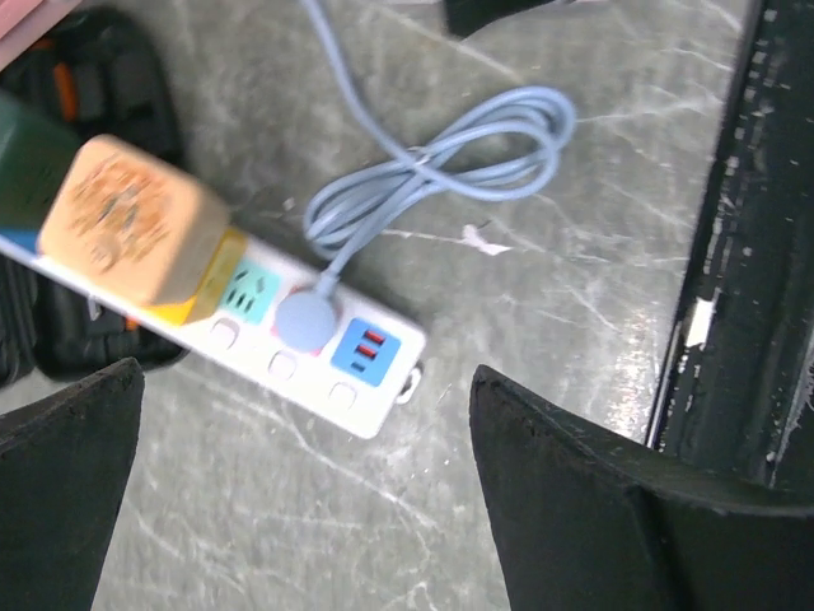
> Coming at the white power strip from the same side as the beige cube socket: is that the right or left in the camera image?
Left.
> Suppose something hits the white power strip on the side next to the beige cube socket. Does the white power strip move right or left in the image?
Right.
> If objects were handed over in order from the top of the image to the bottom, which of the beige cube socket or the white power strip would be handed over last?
The white power strip.
